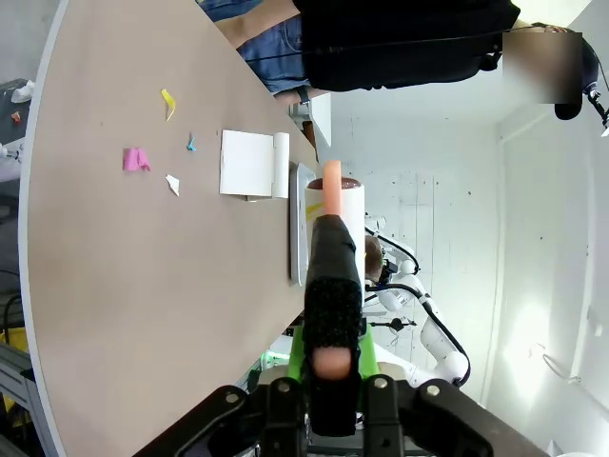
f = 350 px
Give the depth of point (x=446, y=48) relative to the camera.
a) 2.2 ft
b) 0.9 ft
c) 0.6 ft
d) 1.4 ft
a)
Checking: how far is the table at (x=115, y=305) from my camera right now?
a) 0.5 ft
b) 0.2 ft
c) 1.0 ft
c)
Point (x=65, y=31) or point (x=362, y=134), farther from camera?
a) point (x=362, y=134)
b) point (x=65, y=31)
a)
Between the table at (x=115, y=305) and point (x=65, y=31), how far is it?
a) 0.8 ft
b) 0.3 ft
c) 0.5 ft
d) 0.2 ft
a)
